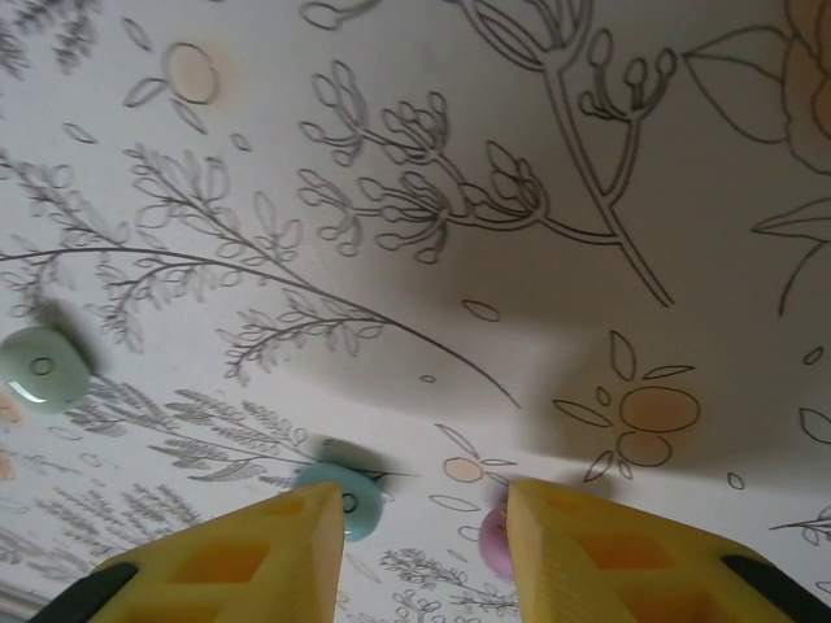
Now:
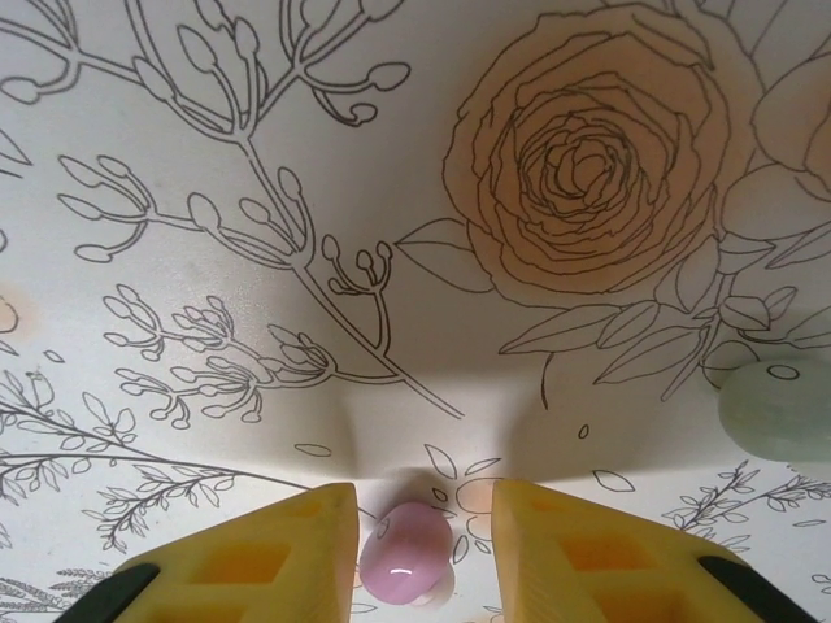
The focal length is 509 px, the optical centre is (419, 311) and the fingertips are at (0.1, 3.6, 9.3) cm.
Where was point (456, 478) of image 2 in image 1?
[631, 380]
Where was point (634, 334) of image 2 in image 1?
out of view
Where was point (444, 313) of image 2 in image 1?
[707, 163]
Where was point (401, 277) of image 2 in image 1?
[674, 104]
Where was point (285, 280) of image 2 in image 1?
[528, 86]
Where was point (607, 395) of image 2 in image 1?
out of view
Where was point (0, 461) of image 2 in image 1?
[156, 257]
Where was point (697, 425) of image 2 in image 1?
out of view
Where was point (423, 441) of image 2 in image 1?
[611, 327]
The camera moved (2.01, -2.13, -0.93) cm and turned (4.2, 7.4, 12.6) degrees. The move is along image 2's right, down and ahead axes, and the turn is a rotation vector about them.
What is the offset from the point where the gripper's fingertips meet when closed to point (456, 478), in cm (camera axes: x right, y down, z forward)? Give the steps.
In image 1: (631, 380)
Lens distortion: small
Corrected for the turn = (631, 380) rotated by (-4.2, -7.4, -12.6) degrees = (573, 375)
Disparity in x = 573 - 456 = 117 px
Pixels from centre = 573 - 419 = 154 px
Depth = (focal length * move right - pixels from centre * move ahead) / disparity = (509 * 2.01 - 154 * (-0.93)) / 117 = (1023.09 - (-143.22)) / 117 = 1166.31 / 117 = 10.0 cm
Right of the camera = (x - centre x) * depth / focal length = (456 - 419) * 10.0 / 509 = 0.7 cm
Down from the camera = (y - centre y) * depth / focal length = (478 - 311) * 10.0 / 509 = 3.3 cm
Offset = (right, down, depth) - fingertips = (0.7, 3.3, 10.0) - (0.1, 3.6, 9.3) = (0.6, -0.3, 0.7) cm
Is that point where the fingertips would close? maybe
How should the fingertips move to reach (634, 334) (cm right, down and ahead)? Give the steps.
In image 1: out of view, so can't triangulate
Depth ~ 8.0 cm
Right of the camera = (x - centre x) * depth / focal length = (634 - 419) * 8.0 / 509 = 3.4 cm
Down from the camera = (y - centre y) * depth / focal length = (334 - 311) * 8.0 / 509 = 0.4 cm
Offset = (right, down, depth) - fingertips = (3.4, 0.4, 8.0) - (0.1, 3.6, 9.3) = (3.3, -3.2, -1.3) cm
Is that point where the fingertips would close? no
